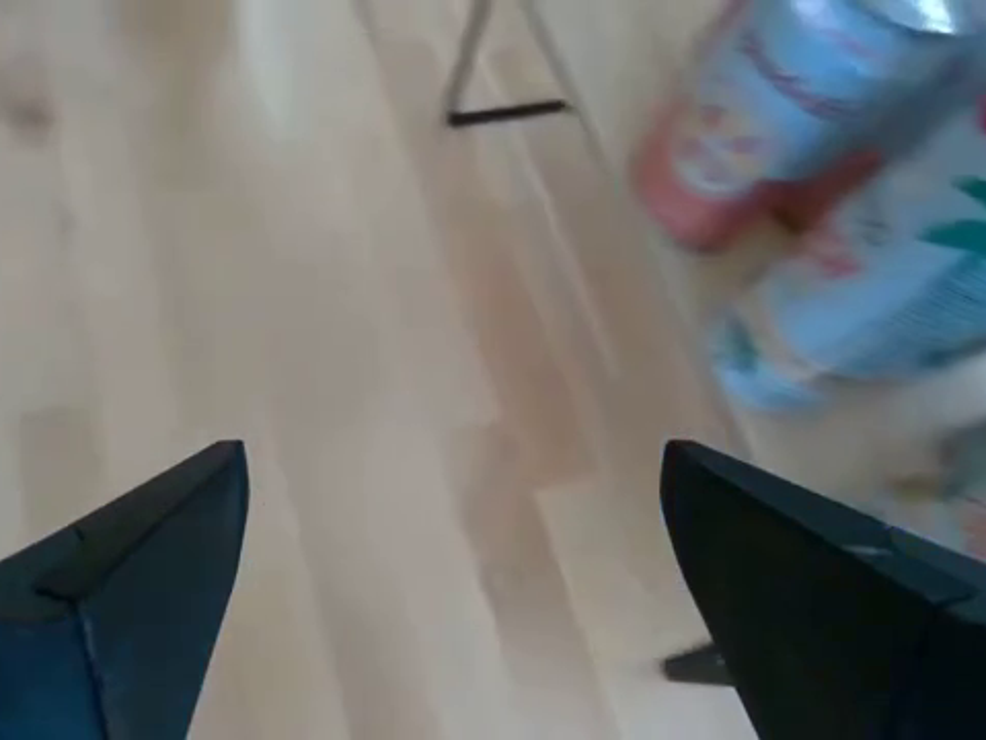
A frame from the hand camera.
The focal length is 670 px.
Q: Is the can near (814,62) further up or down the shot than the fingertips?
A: Up
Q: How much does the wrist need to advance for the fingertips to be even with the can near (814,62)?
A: 14.0 cm
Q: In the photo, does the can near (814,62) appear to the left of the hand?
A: No
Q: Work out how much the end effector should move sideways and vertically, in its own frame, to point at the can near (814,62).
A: Right 12.4 cm, up 7.4 cm
